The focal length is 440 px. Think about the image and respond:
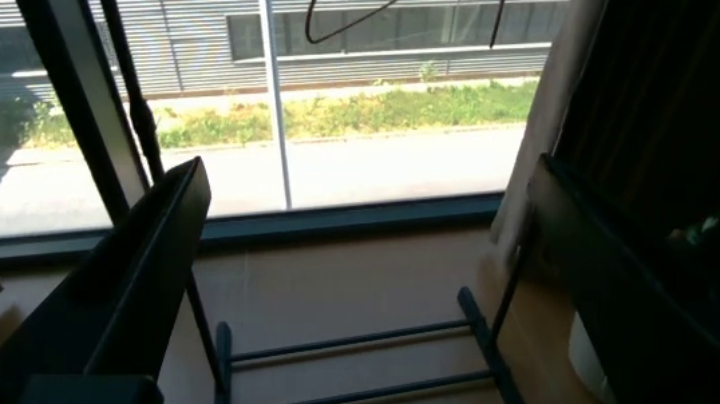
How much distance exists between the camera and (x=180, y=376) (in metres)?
1.17

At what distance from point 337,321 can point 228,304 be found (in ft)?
1.13

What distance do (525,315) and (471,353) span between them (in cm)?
25.0

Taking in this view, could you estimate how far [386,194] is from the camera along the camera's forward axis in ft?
5.35

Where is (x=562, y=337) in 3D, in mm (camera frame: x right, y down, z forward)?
(618, 414, 1374)

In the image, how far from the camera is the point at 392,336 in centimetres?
130.8

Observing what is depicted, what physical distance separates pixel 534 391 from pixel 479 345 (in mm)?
180

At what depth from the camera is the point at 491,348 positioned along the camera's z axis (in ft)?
4.19

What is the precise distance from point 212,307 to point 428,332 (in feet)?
2.17

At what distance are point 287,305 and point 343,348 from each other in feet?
0.73

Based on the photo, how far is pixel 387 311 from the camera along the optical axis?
1.39 meters

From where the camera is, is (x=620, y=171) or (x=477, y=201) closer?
(x=620, y=171)

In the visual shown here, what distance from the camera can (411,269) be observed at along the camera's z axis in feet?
4.96

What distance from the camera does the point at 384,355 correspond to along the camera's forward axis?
4.183 ft

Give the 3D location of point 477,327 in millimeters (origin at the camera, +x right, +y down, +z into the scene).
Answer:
(346, 370, 1329)

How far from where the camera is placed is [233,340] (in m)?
1.26

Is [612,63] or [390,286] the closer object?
[612,63]

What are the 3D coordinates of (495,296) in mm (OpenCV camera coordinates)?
(433, 301, 1432)

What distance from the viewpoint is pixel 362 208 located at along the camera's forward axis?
163.9 centimetres

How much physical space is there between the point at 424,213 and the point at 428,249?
141 mm

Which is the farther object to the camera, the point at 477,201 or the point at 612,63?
the point at 477,201
